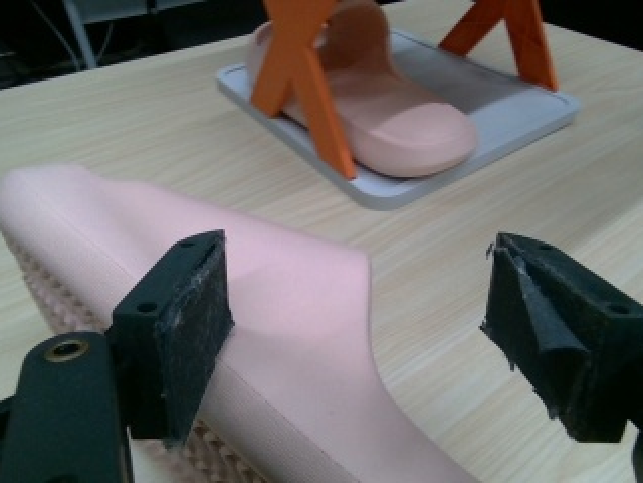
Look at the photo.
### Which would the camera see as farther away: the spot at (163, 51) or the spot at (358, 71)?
spot at (163, 51)

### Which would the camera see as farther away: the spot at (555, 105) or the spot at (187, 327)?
spot at (555, 105)

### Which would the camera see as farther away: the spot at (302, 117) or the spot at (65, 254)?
spot at (302, 117)

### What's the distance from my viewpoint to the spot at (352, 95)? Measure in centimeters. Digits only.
33.4

